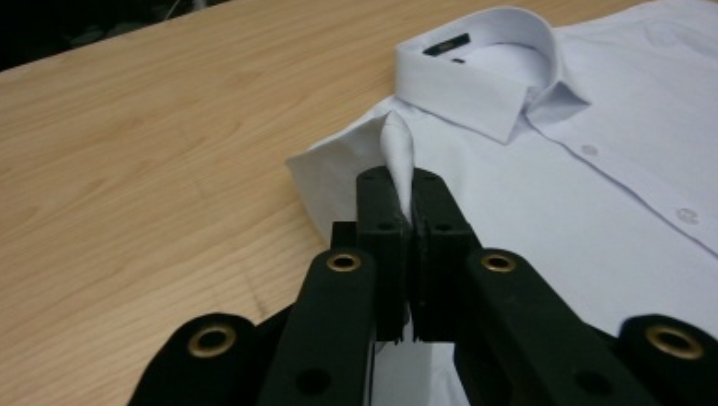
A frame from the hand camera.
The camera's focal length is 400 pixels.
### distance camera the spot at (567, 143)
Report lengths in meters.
Depth: 0.304 m.

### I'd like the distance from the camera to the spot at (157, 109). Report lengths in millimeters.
It's about 374 mm away.

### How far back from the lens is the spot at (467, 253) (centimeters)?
Approximately 8.2 cm.

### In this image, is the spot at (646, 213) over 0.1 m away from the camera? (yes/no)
yes

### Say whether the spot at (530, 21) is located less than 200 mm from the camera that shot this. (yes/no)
no

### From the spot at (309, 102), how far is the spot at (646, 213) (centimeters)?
I'd say 27.6 cm.

